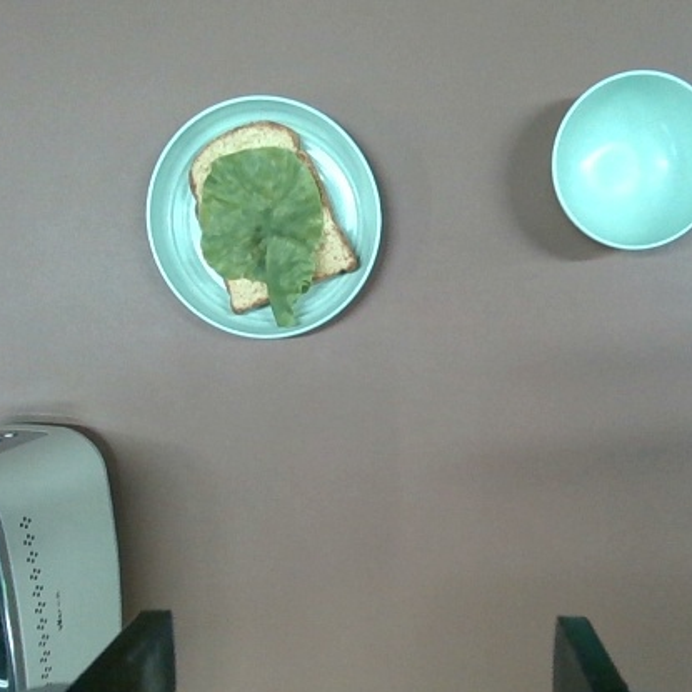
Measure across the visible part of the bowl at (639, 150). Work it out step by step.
Real size ~ 13.5 cm
Edge pixels: (638, 70), (638, 249)
Size in pixels = 249 - 70 = 179 px
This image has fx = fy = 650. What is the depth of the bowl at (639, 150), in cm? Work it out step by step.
Depth = focal length * real size / size in pixels = 650 * 13.5 / 179 = 49.0 cm
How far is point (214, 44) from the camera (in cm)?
54.4
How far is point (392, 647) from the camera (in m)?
0.632
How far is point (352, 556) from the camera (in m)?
0.617
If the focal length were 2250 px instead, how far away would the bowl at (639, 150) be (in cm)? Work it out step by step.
Depth = focal length * real size / size in pixels = 2250 * 13.5 / 179 = 169.7 cm
